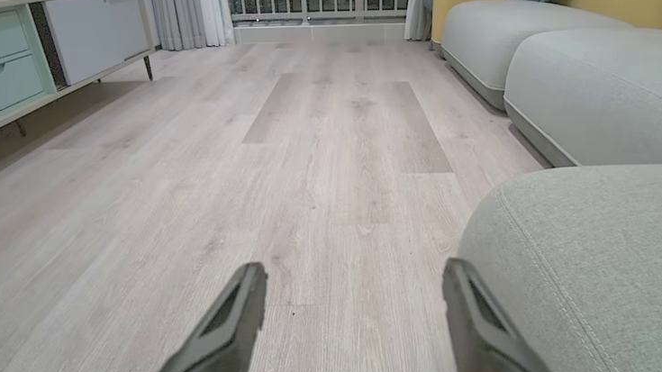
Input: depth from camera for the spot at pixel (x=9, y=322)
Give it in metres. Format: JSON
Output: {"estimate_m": 0.88}
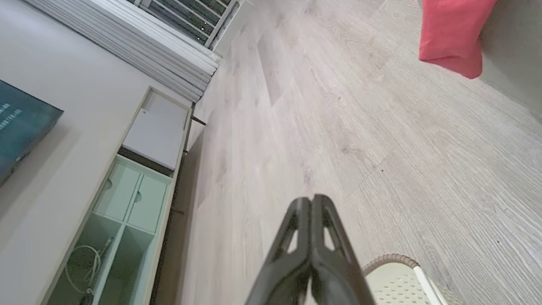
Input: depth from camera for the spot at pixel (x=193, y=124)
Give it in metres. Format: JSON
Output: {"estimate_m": 3.57}
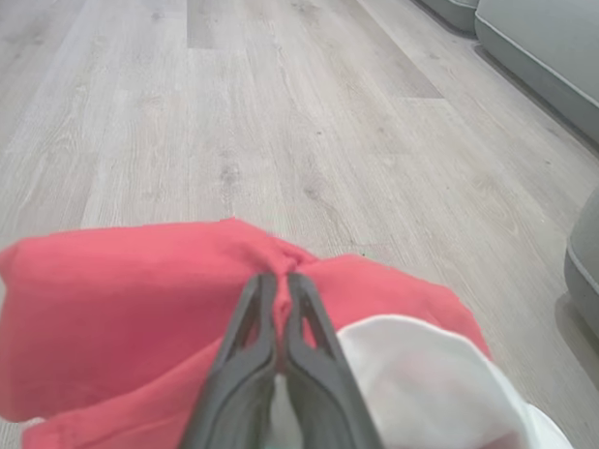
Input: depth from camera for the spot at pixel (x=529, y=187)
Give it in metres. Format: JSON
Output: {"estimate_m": 1.06}
